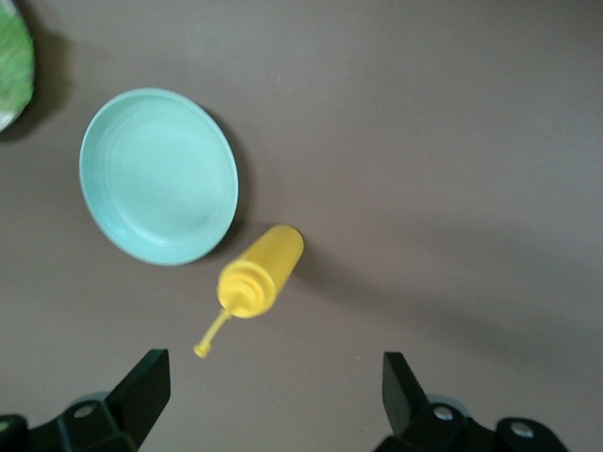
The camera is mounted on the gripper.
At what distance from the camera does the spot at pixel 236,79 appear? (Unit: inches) 15.5 in, roughly.
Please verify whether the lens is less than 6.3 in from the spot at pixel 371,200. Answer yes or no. No
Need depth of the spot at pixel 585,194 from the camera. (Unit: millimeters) Close to 357 mm.
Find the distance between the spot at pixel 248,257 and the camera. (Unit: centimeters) Close to 30.8 cm.
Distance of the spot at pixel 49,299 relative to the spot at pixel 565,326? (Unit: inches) I get 26.2 in.
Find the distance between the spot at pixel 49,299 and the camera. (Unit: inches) It's 20.6 in away.
